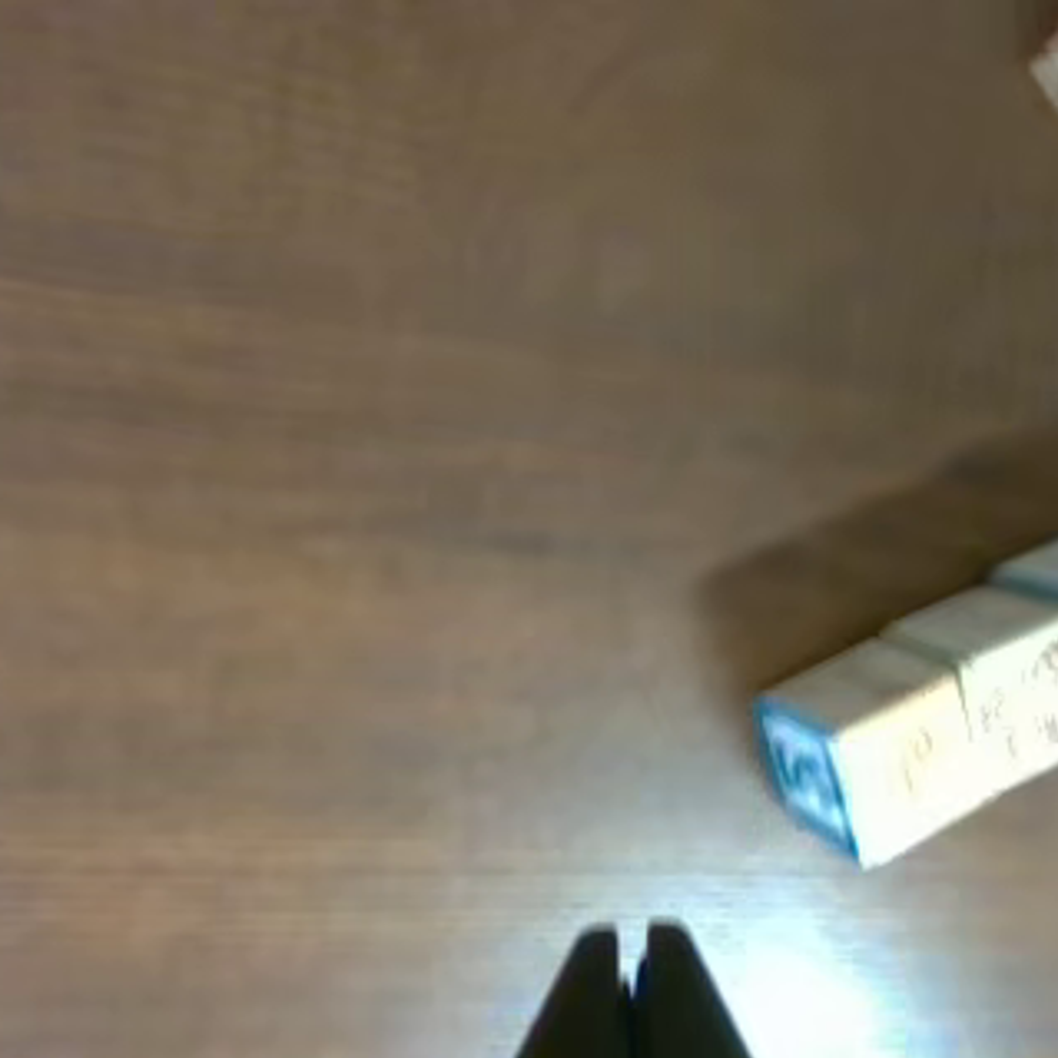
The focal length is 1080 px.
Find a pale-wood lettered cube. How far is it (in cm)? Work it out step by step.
Pixel: (863, 734)
Edges: (781, 798), (962, 708)
Size in the image = √((962 - 781)² + (798 - 708)²) = 202 px
Actual size ≈ 4.0 cm
Distance from the camera = focal length · actual size / size in the image = 1080 · 4.0 / 202 = 21.4 cm
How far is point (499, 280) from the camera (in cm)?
18.3
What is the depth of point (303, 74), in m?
0.167
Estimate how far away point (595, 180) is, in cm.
18.7
